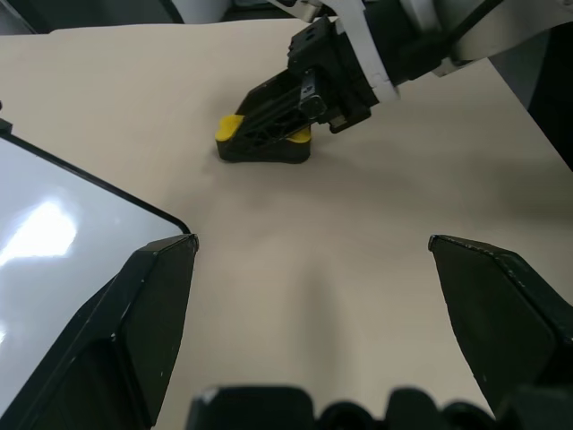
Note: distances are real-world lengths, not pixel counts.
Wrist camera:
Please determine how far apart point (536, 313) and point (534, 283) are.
0.7 centimetres
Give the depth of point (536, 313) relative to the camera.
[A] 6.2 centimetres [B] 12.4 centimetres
[A]
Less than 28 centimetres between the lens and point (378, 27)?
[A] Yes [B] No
[A]
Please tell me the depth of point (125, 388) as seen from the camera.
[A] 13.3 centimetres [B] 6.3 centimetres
[B]
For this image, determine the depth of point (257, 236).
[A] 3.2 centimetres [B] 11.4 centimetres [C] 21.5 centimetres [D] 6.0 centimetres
[C]
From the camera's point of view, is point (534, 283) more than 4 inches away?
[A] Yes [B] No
[B]
